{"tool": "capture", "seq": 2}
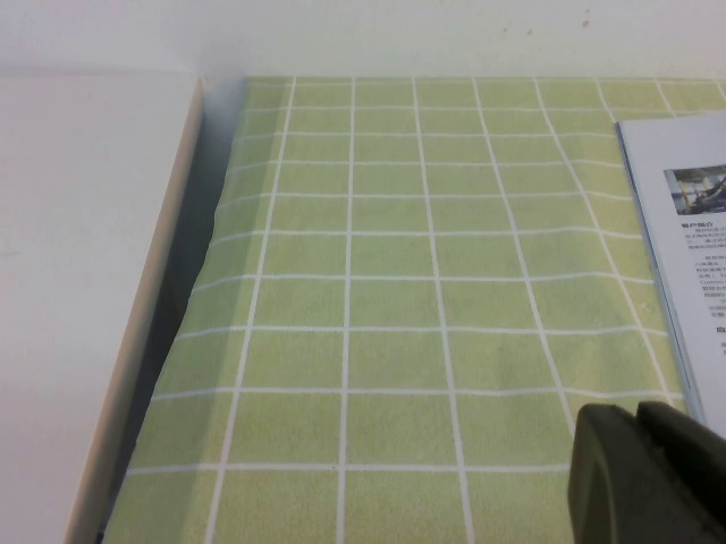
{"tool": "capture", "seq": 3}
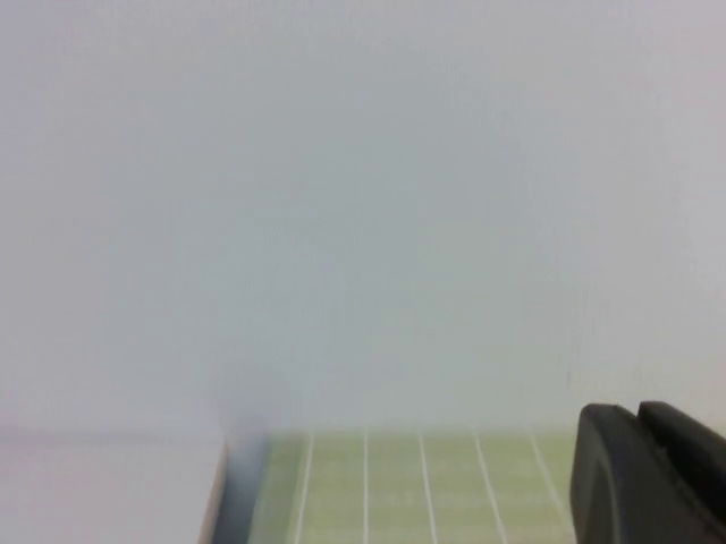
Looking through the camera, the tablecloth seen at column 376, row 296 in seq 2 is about 37 cm away.
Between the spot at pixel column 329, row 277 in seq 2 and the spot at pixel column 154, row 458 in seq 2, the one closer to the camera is the spot at pixel column 154, row 458 in seq 2.
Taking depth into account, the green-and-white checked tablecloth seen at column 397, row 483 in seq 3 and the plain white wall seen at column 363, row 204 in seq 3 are 23 cm apart.
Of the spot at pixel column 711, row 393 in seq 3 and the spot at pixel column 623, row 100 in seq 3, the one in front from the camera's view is the spot at pixel column 623, row 100 in seq 3.
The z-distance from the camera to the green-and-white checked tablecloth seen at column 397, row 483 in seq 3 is 57 cm.
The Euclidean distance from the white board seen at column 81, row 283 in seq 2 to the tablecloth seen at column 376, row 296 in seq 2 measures 16 cm.
